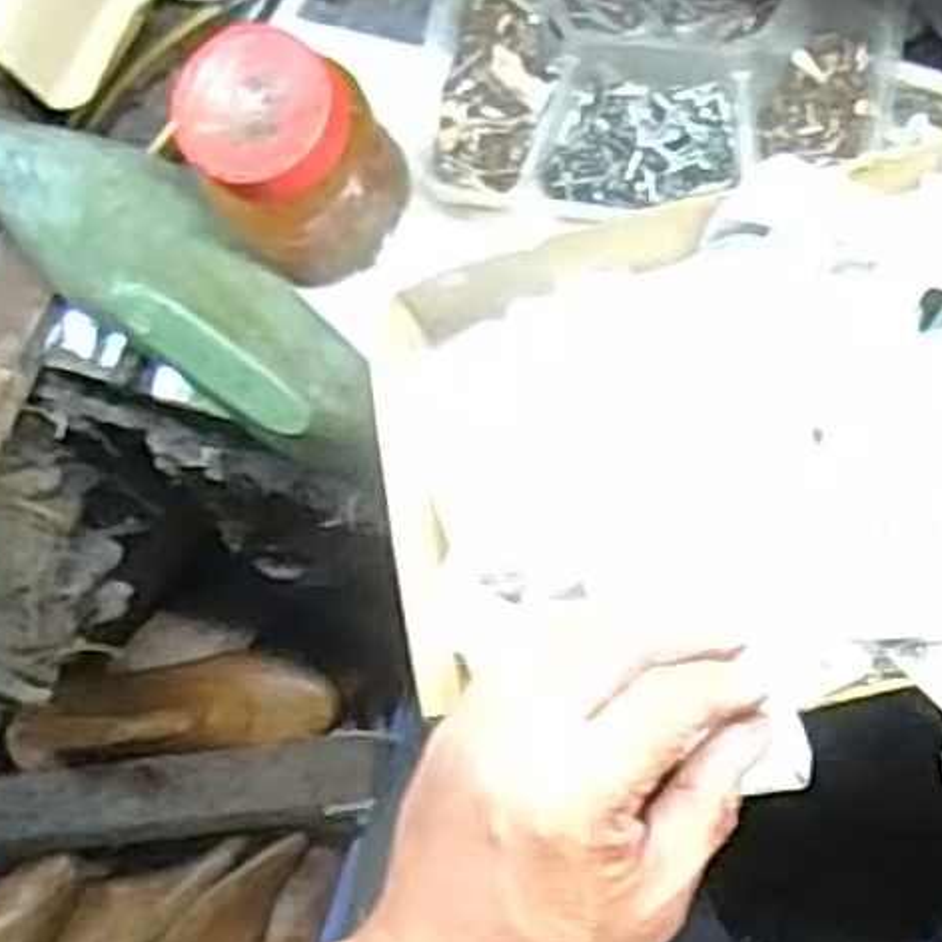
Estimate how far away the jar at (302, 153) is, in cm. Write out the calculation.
Opposite edges: (209, 38), (372, 264)
Physical size: about 12.4 cm
Size in pixels = sqrt((372 - 209)^2 + (264 - 38)^2) = 279 px
Focal length: about 1310 px
Depth = focal length * physical size / size in pixels = 1310 * 12.4 / 279 = 58.2 cm
